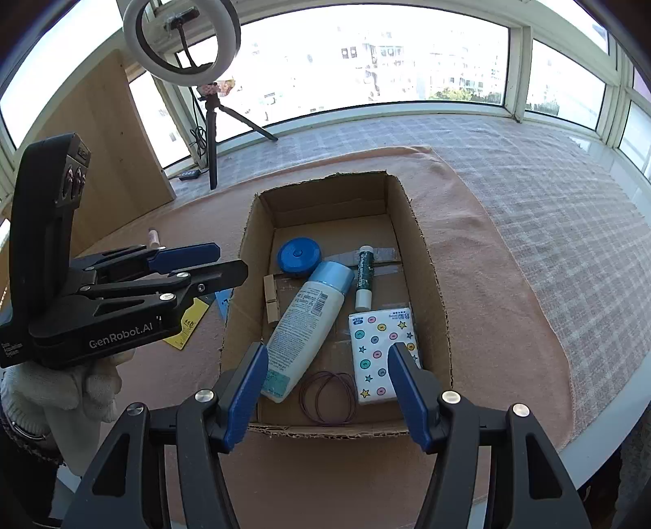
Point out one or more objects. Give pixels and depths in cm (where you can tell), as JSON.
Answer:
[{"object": "white lotion bottle", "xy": [307, 325], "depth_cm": 20.6}, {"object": "green tube", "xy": [365, 277], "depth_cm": 23.9}, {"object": "dark hair ties", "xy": [327, 397]}, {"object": "pink cloth", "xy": [508, 305], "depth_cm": 21.0}, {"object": "wooden clothespin", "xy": [270, 298], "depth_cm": 24.7}, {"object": "blue round tin", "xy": [299, 258], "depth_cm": 26.1}]

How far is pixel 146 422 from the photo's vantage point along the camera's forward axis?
0.185 ft

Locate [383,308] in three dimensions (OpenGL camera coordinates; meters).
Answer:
(0.054, -0.024, -0.231)

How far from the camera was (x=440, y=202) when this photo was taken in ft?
0.979

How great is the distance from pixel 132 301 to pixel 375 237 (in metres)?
0.244

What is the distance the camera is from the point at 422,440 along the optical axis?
63 mm

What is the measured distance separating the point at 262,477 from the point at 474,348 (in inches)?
8.91

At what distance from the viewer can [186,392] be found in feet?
0.742

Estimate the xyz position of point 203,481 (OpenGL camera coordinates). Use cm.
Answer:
(-2.9, -4.7, -4.0)

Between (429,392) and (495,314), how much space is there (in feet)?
0.620

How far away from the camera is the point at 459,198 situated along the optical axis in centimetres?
29.7

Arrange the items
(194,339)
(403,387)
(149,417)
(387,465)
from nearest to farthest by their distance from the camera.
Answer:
(149,417), (403,387), (387,465), (194,339)

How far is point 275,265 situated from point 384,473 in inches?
9.34

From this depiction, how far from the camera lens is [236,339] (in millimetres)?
196

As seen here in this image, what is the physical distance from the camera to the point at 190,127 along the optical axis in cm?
41.2

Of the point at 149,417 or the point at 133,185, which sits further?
the point at 133,185

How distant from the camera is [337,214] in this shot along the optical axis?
0.298m

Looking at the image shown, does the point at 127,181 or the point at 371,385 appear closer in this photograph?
the point at 371,385
